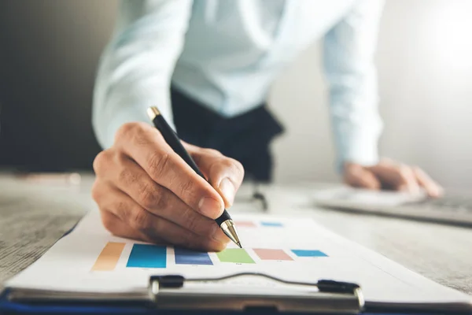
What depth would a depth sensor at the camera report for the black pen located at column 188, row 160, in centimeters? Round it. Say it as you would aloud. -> thirty-six centimetres
